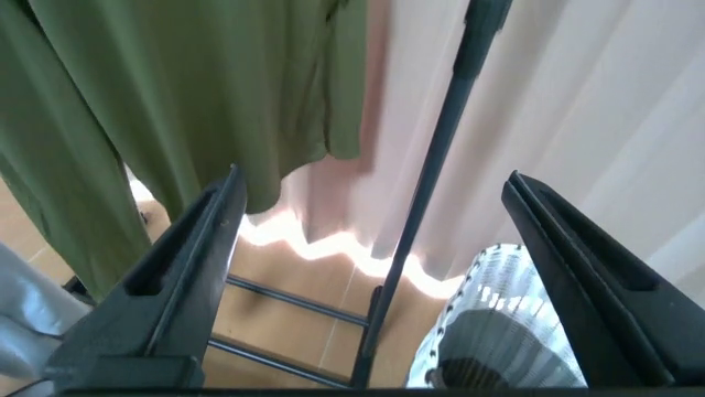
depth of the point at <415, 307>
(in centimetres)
about 92.6 cm
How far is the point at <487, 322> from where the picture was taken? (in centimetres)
about 66.4 cm
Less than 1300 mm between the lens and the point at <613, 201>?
yes
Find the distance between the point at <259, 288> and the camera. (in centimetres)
about 88.0 cm
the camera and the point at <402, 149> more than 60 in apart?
no
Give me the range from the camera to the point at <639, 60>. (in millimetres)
about 491 mm
